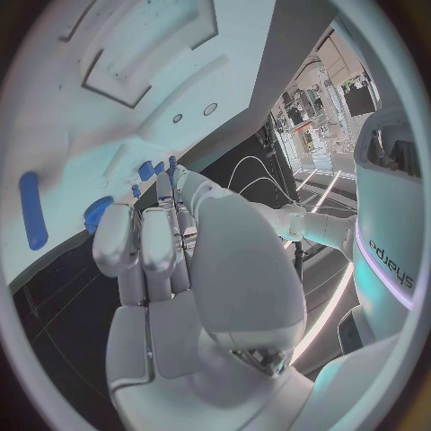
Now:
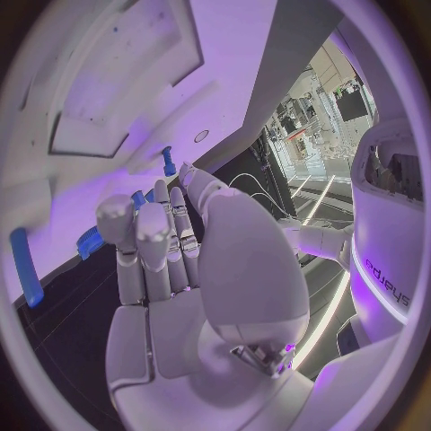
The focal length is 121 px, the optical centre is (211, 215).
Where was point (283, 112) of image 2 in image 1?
[290, 103]
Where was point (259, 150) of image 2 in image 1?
[265, 138]
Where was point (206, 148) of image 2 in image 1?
[214, 126]
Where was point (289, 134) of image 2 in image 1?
[296, 125]
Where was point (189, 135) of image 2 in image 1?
[199, 106]
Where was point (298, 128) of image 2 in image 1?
[305, 120]
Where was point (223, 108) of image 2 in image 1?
[231, 84]
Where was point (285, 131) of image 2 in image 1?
[291, 122]
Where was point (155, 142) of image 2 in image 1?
[168, 108]
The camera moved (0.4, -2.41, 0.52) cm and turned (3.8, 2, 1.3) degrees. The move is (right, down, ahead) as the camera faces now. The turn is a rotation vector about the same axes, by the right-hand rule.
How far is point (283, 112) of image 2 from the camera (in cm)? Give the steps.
In image 1: (290, 103)
Lens distortion: too large to triangulate
Depth ≈ 225.5 cm
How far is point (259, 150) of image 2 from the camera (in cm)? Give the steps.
In image 1: (265, 138)
Lens distortion: too large to triangulate
Depth ≈ 64.6 cm
